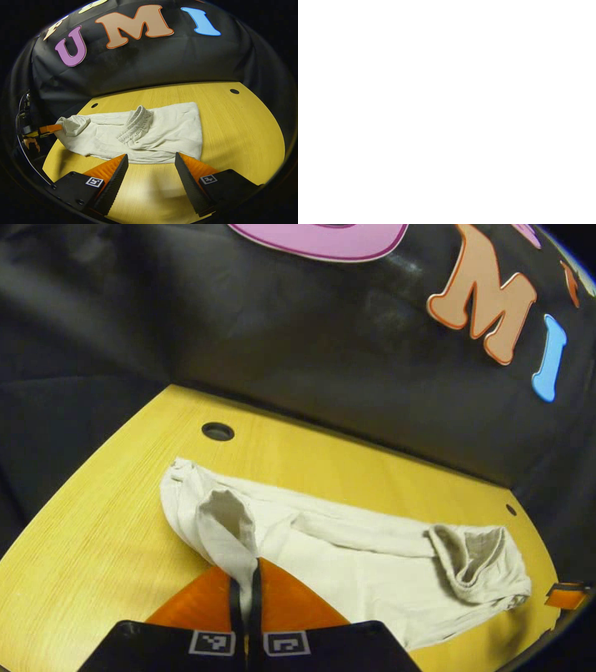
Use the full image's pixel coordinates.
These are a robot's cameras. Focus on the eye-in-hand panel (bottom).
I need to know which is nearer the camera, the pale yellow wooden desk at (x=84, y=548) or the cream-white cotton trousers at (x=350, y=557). The pale yellow wooden desk
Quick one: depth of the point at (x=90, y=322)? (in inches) About 11.5 in
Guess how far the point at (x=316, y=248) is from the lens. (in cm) About 28.9 cm
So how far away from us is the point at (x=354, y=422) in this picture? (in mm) About 540 mm
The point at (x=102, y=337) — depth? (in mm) About 321 mm
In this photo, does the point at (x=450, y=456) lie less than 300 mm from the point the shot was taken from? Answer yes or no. No
